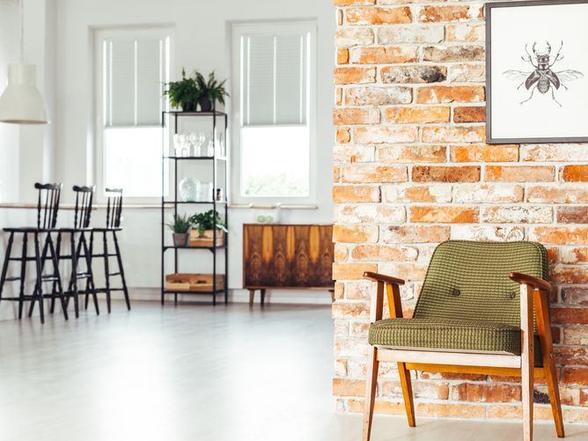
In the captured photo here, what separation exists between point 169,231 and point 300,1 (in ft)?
8.46

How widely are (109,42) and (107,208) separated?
2.12m

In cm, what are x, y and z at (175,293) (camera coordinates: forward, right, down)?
(937, -112, 69)

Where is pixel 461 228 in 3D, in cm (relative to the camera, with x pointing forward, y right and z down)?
(395, 68, 3)

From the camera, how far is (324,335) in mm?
6791

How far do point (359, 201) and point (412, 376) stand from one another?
2.45 feet

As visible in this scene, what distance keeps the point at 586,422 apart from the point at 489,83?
139cm

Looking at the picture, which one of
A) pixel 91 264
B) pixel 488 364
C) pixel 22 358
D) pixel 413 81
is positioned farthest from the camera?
pixel 91 264

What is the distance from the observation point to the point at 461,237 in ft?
13.0

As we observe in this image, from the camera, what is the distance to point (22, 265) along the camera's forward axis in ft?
25.7

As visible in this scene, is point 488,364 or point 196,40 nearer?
point 488,364

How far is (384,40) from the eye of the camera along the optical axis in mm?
4002

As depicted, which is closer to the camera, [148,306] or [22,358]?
[22,358]

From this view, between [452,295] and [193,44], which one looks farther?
[193,44]

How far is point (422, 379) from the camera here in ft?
13.0

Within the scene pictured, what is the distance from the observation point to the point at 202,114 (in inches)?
370

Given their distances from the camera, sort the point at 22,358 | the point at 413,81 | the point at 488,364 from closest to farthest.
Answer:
the point at 488,364 < the point at 413,81 < the point at 22,358

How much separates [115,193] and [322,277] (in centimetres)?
234

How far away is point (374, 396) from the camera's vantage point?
3.55 meters

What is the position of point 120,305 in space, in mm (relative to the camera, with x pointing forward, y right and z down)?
(9376, -1638, 798)

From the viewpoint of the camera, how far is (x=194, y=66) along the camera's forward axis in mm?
9643

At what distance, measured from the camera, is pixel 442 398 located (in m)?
3.95

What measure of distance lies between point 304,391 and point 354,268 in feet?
2.71
